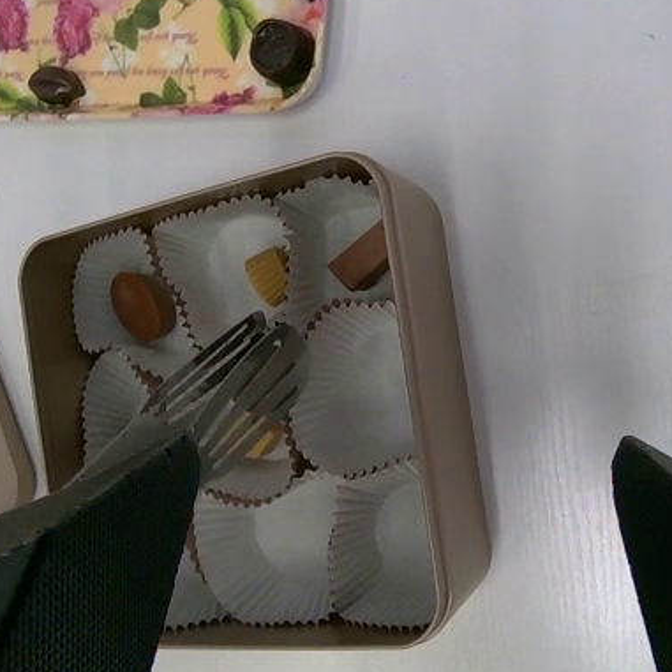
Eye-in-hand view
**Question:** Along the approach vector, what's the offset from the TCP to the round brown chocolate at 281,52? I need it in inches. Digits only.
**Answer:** 8.6

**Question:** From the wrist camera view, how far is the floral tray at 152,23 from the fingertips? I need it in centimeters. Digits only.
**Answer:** 30.0

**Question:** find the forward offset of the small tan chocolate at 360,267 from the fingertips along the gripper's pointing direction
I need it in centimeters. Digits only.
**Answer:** 13.4

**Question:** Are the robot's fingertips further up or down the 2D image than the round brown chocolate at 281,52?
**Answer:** down

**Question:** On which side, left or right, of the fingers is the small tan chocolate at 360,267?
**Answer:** left

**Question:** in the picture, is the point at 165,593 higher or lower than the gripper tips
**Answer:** lower

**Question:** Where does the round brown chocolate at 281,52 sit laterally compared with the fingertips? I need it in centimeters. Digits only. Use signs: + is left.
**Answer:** 5.7

